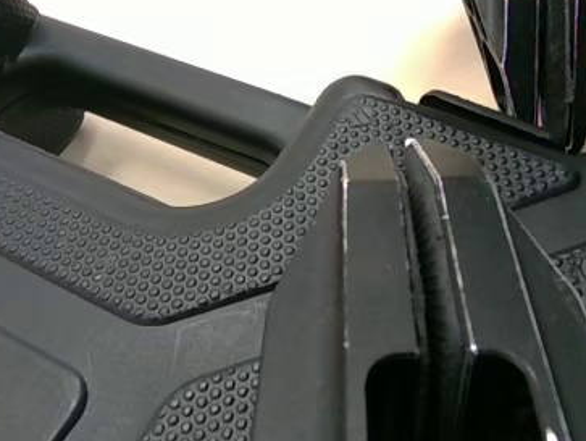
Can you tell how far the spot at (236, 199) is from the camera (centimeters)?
Close to 11.8 centimeters.

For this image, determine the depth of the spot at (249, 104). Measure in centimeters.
Maybe 16.6 centimeters.

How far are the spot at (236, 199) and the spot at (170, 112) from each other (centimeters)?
I get 6.4 centimeters.

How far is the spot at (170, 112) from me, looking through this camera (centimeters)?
The depth is 17.3 centimeters.

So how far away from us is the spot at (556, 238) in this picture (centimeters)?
10.1 centimeters or so.

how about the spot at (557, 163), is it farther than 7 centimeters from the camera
Yes

